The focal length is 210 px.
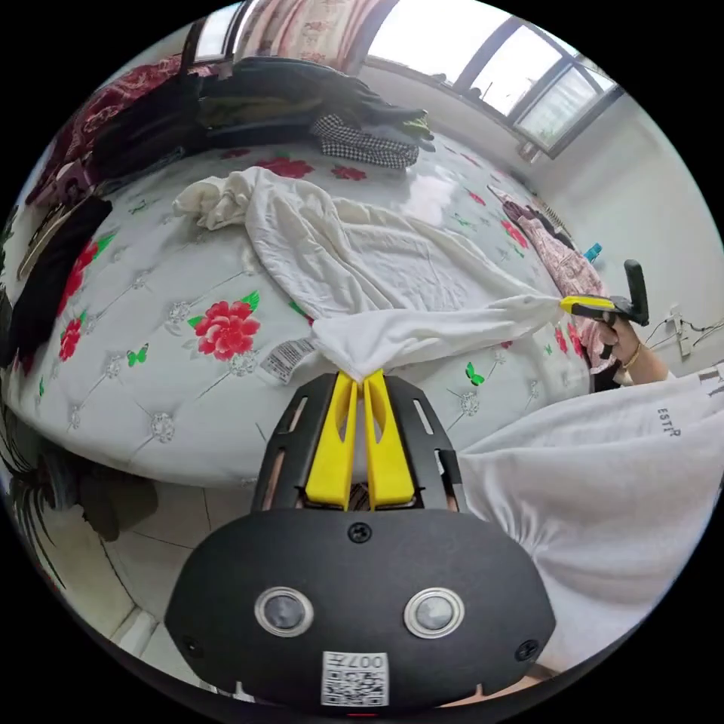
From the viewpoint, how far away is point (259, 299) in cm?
22.8

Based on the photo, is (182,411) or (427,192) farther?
(427,192)

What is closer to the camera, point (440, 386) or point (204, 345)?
point (204, 345)

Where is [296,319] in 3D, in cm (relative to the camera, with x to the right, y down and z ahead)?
(-7.8, -5.8, 23.4)

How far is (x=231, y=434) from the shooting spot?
180 millimetres

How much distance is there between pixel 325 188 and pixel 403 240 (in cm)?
19.0

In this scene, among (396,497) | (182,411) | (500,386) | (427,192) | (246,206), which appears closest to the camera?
(396,497)

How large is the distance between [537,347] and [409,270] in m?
0.330

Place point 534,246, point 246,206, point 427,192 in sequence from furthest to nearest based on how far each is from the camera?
point 534,246, point 427,192, point 246,206

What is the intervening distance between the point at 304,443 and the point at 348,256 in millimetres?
273

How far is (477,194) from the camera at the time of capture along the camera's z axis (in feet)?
1.760

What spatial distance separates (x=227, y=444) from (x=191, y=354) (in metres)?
0.107

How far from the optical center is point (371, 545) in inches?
1.70

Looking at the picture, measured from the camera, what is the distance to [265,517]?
0.155 ft

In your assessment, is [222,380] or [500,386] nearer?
[222,380]

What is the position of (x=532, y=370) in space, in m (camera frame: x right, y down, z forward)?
(0.325, 0.001, 0.337)

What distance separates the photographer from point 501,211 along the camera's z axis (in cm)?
56.4

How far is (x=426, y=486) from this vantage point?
2.48 inches

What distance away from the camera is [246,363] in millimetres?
203

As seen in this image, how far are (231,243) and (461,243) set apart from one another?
397 millimetres

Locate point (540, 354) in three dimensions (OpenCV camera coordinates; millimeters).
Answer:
(380, -34, 366)

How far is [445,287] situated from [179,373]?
381 mm

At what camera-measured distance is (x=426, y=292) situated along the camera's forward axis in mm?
298
